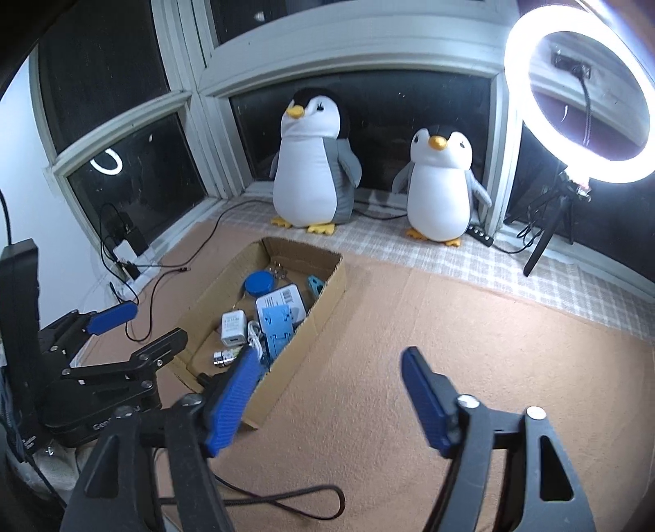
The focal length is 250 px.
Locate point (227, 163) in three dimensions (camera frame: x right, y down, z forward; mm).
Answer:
(-301, -359, 646)

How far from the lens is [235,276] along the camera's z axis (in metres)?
0.399

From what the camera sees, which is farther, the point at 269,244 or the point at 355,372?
the point at 269,244

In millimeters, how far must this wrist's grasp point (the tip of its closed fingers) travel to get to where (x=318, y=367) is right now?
200

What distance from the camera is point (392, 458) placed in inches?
8.74

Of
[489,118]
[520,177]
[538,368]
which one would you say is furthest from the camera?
[520,177]

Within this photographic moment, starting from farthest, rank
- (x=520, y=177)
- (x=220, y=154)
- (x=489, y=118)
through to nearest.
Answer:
(x=220, y=154)
(x=520, y=177)
(x=489, y=118)

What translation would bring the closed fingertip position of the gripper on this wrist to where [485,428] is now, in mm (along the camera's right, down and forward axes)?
(47, 8, -72)

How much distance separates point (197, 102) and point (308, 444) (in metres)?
0.801

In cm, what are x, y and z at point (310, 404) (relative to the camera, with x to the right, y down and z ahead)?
(-2.2, 14.6, 28.2)

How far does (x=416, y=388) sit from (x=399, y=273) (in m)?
0.330

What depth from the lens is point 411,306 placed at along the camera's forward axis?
358 millimetres

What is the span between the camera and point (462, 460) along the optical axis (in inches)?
1.87

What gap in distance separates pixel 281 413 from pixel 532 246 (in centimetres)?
55.9

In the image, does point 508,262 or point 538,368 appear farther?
point 508,262

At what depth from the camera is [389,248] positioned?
457 millimetres

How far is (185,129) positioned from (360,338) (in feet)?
2.357

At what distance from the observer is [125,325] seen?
1.362 ft

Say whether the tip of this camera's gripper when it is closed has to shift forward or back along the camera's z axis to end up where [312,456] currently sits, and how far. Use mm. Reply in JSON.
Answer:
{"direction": "forward", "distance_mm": 107}

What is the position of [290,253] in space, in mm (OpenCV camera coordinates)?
(-65, -52, 421)

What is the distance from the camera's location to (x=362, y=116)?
1.464 ft

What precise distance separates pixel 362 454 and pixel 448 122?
55.1cm

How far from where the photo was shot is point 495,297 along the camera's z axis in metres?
0.339

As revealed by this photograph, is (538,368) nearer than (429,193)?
Yes

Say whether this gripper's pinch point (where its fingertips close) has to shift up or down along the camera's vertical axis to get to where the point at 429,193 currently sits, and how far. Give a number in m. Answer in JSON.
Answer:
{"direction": "up", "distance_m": 0.189}

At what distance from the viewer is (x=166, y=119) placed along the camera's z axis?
480mm

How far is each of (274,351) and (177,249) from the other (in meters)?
0.453
